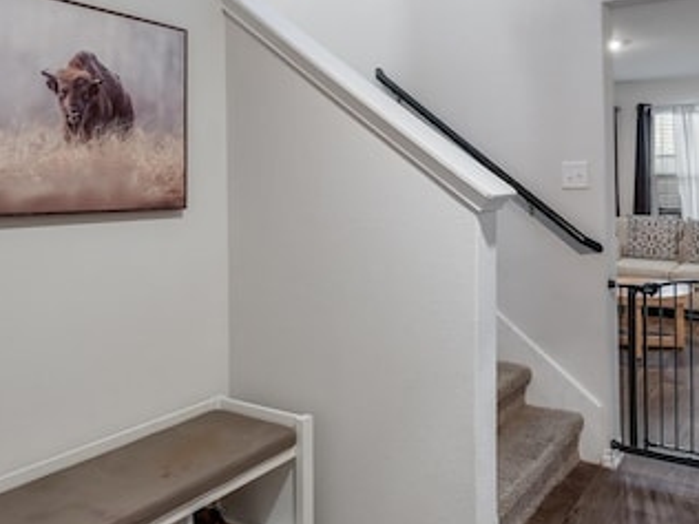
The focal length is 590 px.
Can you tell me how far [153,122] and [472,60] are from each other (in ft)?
5.07

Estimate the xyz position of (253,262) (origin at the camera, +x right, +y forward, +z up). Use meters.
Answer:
(-0.31, 2.19, 0.01)

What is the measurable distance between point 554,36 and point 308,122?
4.37 feet

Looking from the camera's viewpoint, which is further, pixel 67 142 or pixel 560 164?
pixel 560 164

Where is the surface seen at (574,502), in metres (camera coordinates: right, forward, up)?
(0.90, 2.35, -0.94)

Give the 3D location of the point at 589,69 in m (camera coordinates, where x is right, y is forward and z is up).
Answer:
(1.07, 2.43, 0.86)

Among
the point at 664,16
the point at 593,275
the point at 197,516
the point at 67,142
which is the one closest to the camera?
the point at 67,142

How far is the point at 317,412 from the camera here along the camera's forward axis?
2033 mm

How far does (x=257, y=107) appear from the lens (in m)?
2.10

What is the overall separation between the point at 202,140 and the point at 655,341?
146 inches

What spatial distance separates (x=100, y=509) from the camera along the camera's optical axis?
161 centimetres

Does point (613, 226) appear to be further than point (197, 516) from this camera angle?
Yes

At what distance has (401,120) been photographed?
1.70 metres

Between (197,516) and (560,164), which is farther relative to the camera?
(560,164)

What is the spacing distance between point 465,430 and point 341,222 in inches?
28.1

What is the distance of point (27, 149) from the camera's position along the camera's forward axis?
5.66 feet

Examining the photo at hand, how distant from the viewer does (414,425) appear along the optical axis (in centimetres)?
179

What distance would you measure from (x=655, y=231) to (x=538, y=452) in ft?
14.2

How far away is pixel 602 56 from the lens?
240 centimetres

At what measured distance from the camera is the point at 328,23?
329 centimetres

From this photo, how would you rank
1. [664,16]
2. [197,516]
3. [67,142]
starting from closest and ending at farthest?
[67,142] < [197,516] < [664,16]

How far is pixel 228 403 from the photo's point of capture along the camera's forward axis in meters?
2.21

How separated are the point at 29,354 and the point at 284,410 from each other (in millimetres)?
746
